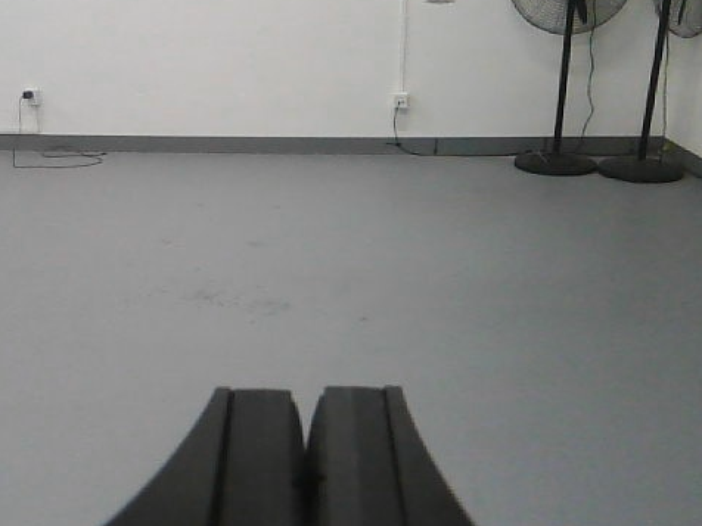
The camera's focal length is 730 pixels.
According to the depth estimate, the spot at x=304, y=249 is 2.64 metres from the camera.
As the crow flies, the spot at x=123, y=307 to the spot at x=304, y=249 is 0.72 metres.
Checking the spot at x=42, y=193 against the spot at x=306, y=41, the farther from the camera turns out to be the spot at x=306, y=41.
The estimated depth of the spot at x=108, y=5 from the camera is 3.61 metres.
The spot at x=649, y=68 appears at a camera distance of 3.66 metres.
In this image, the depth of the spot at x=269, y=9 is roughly 3.62 metres.
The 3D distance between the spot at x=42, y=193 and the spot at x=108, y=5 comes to 1.09 metres.
